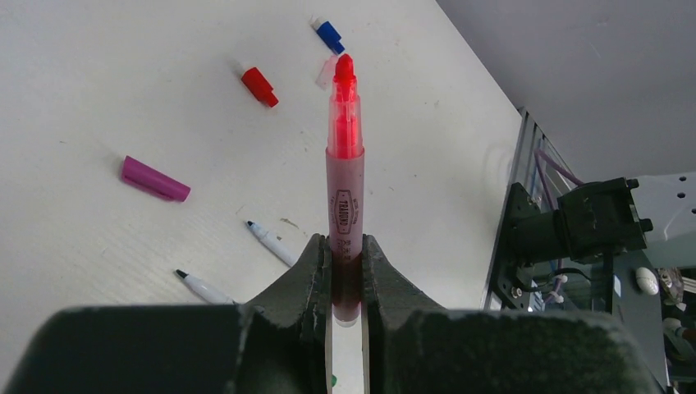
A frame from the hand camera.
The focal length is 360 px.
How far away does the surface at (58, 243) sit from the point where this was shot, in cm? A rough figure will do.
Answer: 19 cm
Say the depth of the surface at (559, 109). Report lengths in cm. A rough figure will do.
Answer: 64 cm
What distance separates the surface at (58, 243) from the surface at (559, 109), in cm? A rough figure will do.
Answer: 72 cm
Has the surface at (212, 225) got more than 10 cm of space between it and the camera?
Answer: yep
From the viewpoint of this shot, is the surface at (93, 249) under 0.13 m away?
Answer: nope
